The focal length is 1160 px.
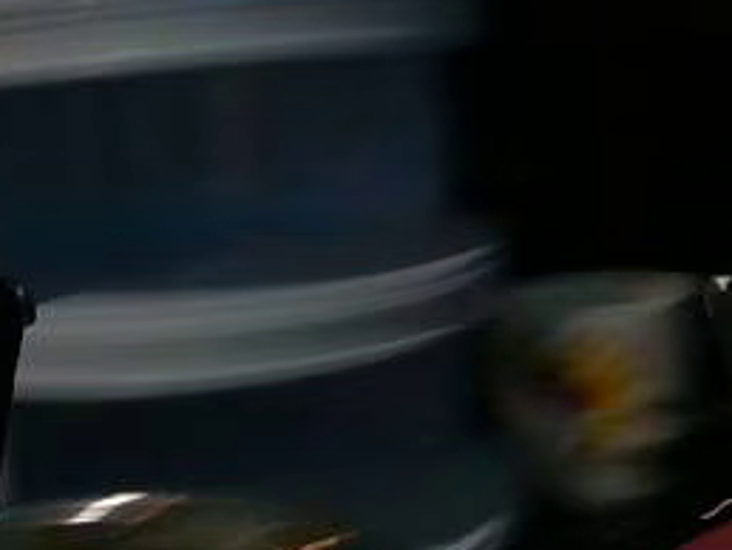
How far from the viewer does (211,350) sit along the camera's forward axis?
0.369 metres

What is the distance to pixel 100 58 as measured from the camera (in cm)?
36.6

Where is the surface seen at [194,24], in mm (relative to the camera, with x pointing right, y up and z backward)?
(-56, 83, -370)

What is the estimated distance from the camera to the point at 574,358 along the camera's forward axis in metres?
0.479

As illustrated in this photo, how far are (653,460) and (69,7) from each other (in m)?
0.286

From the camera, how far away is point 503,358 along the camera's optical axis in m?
0.507

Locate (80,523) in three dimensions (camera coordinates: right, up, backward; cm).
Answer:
(-7.2, -6.2, -29.4)

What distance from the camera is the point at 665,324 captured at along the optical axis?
1.573 feet

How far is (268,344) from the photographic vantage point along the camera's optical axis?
0.371 m

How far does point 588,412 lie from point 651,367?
0.102 feet

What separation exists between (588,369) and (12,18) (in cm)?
26.3

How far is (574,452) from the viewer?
0.483m

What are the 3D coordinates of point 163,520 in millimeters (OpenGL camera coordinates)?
(-51, -61, -292)

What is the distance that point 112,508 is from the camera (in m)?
0.299

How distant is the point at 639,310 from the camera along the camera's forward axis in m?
0.477
